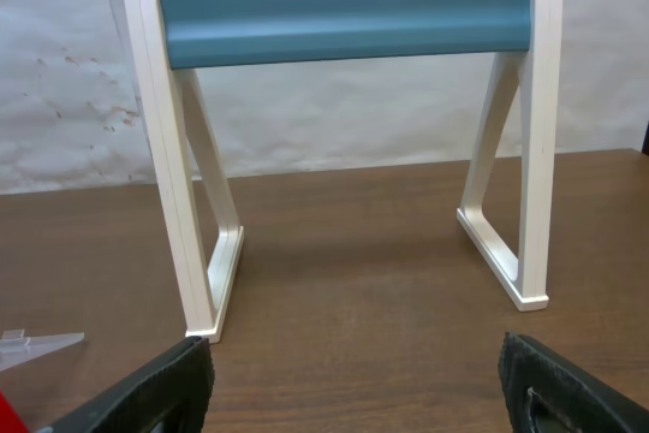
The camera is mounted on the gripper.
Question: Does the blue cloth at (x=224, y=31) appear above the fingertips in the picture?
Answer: yes

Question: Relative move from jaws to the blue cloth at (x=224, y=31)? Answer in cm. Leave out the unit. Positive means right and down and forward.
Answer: -9.7, -6.2, 22.9

